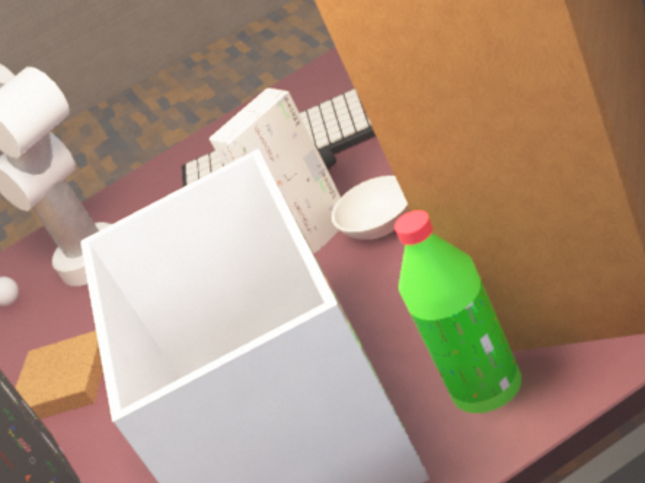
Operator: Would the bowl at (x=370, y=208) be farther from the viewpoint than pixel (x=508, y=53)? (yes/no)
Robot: yes
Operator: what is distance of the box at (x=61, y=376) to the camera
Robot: It's roughly 4.5 feet from the lens.
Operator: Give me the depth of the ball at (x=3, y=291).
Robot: I'd estimate 5.2 feet.
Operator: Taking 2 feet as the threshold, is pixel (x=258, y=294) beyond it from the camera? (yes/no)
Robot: yes
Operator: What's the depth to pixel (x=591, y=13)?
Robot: About 3.1 feet from the camera.
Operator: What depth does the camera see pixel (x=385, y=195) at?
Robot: Close to 4.6 feet.
